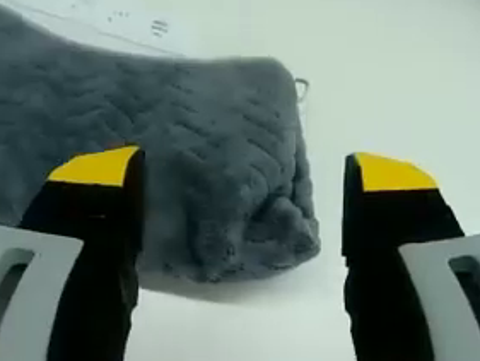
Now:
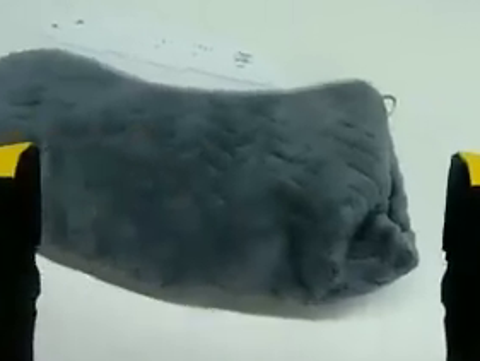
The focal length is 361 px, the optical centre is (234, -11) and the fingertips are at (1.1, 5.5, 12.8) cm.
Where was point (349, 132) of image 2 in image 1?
[256, 110]
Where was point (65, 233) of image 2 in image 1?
out of view
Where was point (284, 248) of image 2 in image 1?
[180, 222]
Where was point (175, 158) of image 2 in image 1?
[76, 118]
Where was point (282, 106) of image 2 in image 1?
[191, 77]
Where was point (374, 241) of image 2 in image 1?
[272, 223]
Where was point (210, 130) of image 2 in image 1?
[116, 95]
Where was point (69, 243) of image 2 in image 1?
out of view
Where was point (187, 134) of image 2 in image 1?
[91, 96]
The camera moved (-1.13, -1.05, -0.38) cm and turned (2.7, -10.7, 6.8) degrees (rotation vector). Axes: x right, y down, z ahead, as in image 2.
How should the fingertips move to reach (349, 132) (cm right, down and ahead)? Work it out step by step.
Same point in image 1: (256, 110)
Lens distortion: too large to triangulate
Estimated depth ≈ 22.0 cm
Right of the camera ≈ 7.7 cm
Down from the camera ≈ 9.6 cm
Offset = (right, down, depth) - fingertips = (7.7, 9.6, 22.0) - (1.1, 5.5, 12.8) = (6.6, 4.1, 9.2) cm
If I closed now, would that point be between the fingertips? no
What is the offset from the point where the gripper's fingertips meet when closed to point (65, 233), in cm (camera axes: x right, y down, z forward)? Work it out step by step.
Same point in image 1: out of view, so can't triangulate
Estimated depth ≈ 15.2 cm
Right of the camera ≈ -9.4 cm
Down from the camera ≈ 13.7 cm
Offset = (right, down, depth) - fingertips = (-9.4, 13.7, 15.2) - (1.1, 5.5, 12.8) = (-10.5, 8.2, 2.4) cm
If I closed now, would that point be between the fingertips? no
